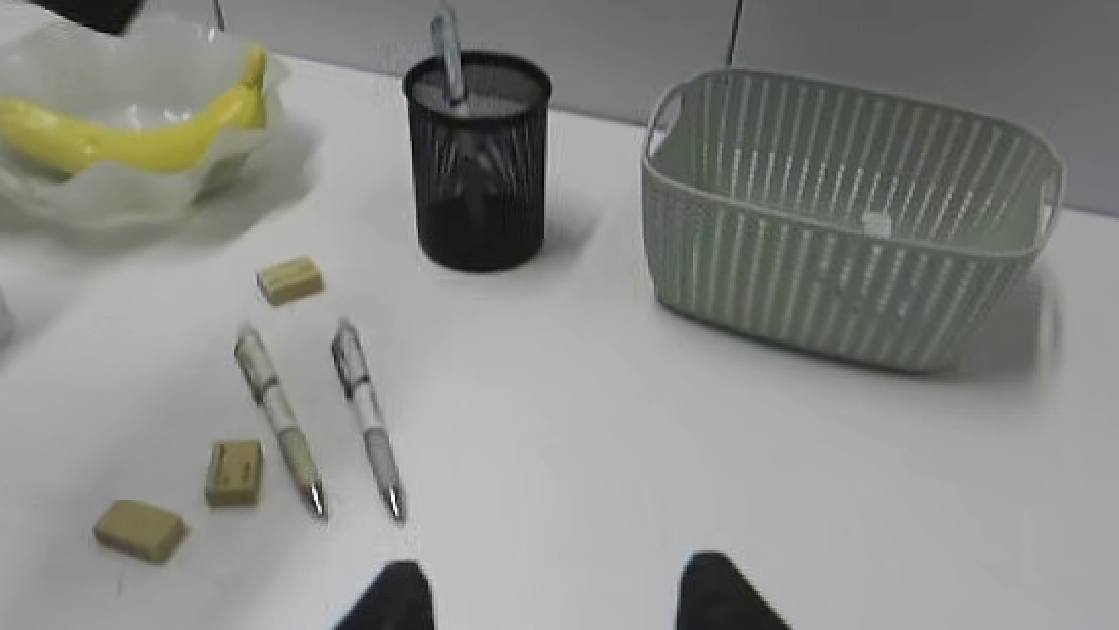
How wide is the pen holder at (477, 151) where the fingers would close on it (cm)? approximately 7 cm
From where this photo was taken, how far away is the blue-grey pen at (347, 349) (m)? approximately 0.52 m
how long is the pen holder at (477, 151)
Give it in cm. approximately 12 cm
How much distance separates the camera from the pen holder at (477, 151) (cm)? approximately 53 cm
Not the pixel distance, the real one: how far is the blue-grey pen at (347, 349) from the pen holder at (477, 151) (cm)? approximately 13 cm
